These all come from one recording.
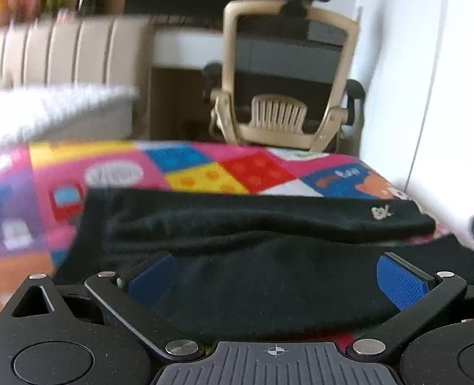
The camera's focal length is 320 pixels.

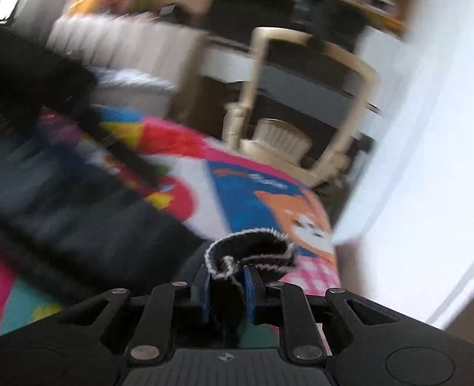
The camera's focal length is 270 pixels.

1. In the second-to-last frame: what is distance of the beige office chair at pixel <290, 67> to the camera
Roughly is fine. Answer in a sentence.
The estimated depth of the beige office chair at pixel <290, 67> from the camera is 1044 millimetres.
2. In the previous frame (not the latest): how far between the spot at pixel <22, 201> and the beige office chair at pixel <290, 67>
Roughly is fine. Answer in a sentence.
The actual distance between the spot at pixel <22, 201> and the beige office chair at pixel <290, 67> is close to 950 millimetres.
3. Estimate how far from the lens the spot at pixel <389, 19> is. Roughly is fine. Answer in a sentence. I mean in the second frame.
Along the camera's viewing axis, the spot at pixel <389, 19> is 1143 millimetres out.
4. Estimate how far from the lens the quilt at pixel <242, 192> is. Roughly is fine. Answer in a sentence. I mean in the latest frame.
The quilt at pixel <242, 192> sits 355 millimetres from the camera.
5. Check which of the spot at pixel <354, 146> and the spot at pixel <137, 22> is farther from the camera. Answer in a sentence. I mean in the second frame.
Comparing the spot at pixel <137, 22> and the spot at pixel <354, 146>, the more distant object is the spot at pixel <137, 22>.
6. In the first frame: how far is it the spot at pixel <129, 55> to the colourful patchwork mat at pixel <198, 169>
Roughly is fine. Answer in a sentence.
Taking depth into account, the spot at pixel <129, 55> and the colourful patchwork mat at pixel <198, 169> are 1034 millimetres apart.
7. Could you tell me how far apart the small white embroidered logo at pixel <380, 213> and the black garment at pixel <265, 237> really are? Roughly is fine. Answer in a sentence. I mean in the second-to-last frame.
Measured point to point, the small white embroidered logo at pixel <380, 213> and the black garment at pixel <265, 237> are 193 millimetres apart.
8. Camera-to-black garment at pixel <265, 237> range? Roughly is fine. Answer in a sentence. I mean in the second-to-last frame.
The black garment at pixel <265, 237> lies at roughly 324 millimetres from the camera.
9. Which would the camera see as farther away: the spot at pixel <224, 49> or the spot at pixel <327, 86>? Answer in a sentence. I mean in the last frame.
Of the spot at pixel <224, 49> and the spot at pixel <327, 86>, the one with the larger depth is the spot at pixel <224, 49>.
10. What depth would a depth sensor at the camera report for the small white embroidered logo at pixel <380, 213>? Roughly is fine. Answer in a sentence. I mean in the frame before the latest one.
The small white embroidered logo at pixel <380, 213> appears at a camera distance of 415 millimetres.
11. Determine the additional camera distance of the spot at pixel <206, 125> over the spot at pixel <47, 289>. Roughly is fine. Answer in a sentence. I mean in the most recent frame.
Compared with the spot at pixel <47, 289>, the spot at pixel <206, 125> is farther from the lens by 1523 millimetres.
